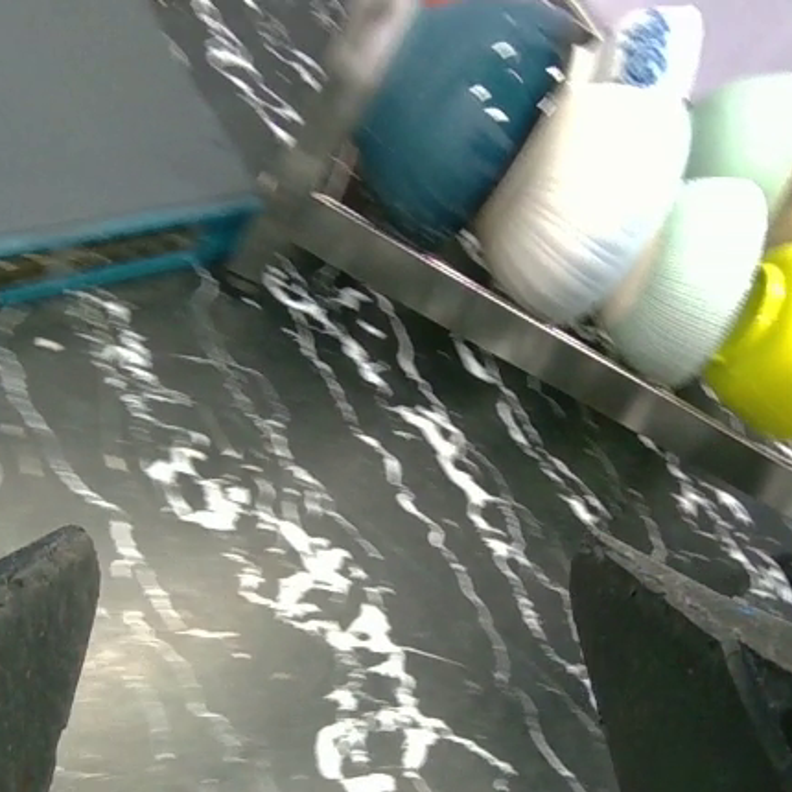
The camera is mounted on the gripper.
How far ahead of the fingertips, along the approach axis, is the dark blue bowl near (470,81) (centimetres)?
~25.8 cm

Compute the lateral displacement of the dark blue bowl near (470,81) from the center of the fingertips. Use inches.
Right 2.2 in

